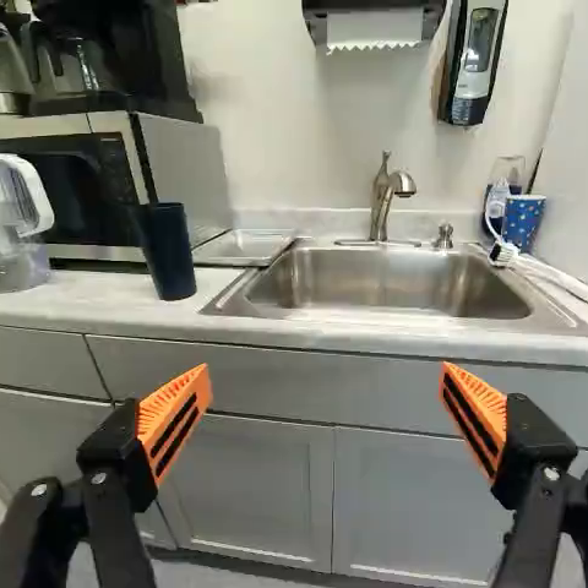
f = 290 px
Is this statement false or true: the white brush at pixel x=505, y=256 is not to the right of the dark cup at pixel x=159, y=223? false
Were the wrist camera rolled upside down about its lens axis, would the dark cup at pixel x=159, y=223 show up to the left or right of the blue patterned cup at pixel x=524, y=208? right
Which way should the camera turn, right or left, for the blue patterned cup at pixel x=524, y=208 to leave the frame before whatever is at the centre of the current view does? left
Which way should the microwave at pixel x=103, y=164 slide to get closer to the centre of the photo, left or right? right
